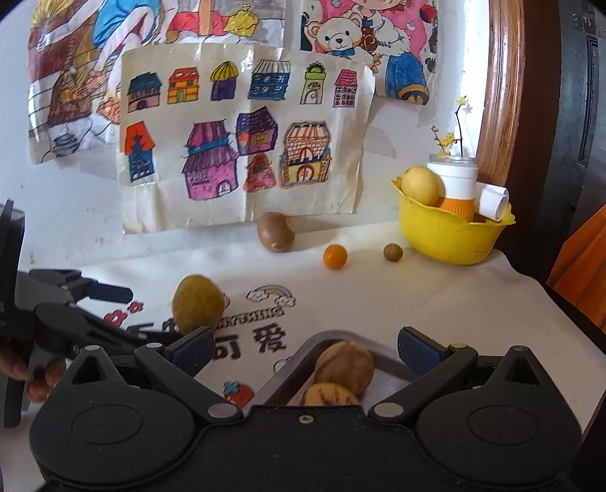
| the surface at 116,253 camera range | 36.7 cm |
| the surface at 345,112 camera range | 38.6 cm |
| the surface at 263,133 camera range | 36.3 cm |
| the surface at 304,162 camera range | 40.9 cm |
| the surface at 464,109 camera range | 42.4 cm |
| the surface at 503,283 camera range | 37.5 cm |
